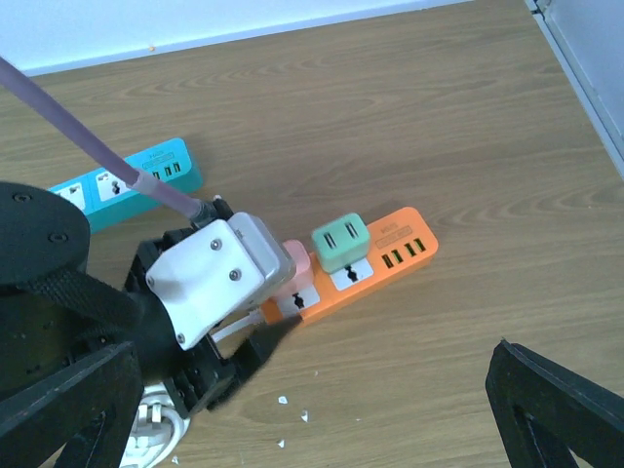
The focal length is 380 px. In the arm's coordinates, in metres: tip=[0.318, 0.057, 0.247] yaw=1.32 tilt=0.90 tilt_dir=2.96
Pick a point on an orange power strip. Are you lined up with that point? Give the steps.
Orange power strip: pixel (404, 244)
Going straight down, the gripper lands at: (343, 398)
Gap right in the picture ≈ 0.056 m
Gap up in the picture ≈ 0.119 m
Picture right, in the arm's axes = (cos(yaw), sin(yaw)) = (cos(1.32), sin(1.32)) = (0.248, 0.969)
Picture up, in the arm's axes = (-sin(yaw), cos(yaw)) = (-0.969, 0.248)
Move = gap right × picture right + gap up × picture up = 0.056 × (0.248, 0.969) + 0.119 × (-0.969, 0.248) = (-0.101, 0.084) m
Goal = tip + move = (0.318, 0.057) + (-0.101, 0.084) = (0.217, 0.141) m
Distance to move = √((-0.101)² + 0.084²) = 0.131 m
Lined up (within 0.02 m)? 0.131 ≥ 0.02, so no
